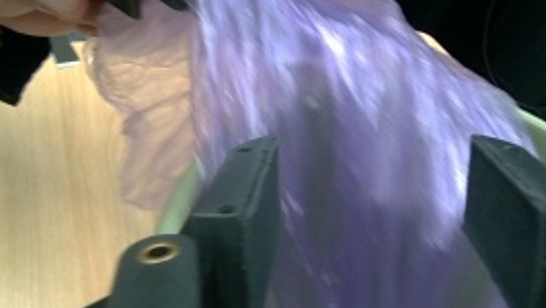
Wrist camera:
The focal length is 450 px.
> Is the spot at (122, 212) further away from the camera than the spot at (31, 93)? Yes or no?
no
> Which of the two, the spot at (113, 171) or the spot at (501, 70), is further from the camera?
the spot at (501, 70)
> How far back from the lens is the spot at (9, 296)?
0.313 m
